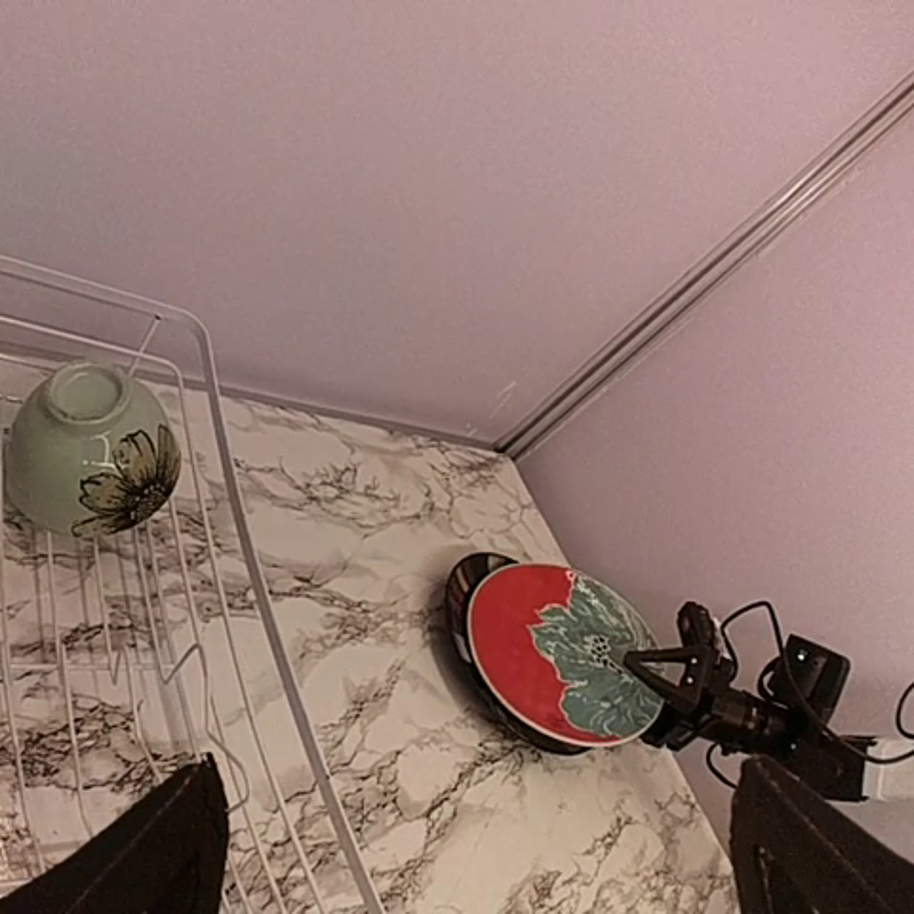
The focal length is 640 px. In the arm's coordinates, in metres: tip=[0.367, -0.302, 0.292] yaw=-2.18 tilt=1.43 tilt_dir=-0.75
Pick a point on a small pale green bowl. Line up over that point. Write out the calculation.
Small pale green bowl: at (92, 452)
Where the gripper would land: below the picture
Offset right in the picture: about -0.104 m
Offset up in the picture: about 0.218 m
Picture right, in the arm's axes = (cos(yaw), sin(yaw)) = (cos(-2.18), sin(-2.18)) = (-0.572, -0.820)
Picture up, in the arm's axes = (-sin(yaw), cos(yaw)) = (0.820, -0.572)
Move = offset right * picture right + offset up * picture up = -0.104 * (-0.572, -0.820) + 0.218 * (0.820, -0.572) = (0.238, -0.039) m
Goal = tip + move = (0.367, -0.302) + (0.238, -0.039) = (0.605, -0.341) m
Length of the move = sqrt(0.238^2 + (-0.039)^2) = 0.241 m
Lined up before moving (within 0.02 m)? 0.241 >= 0.02, so no
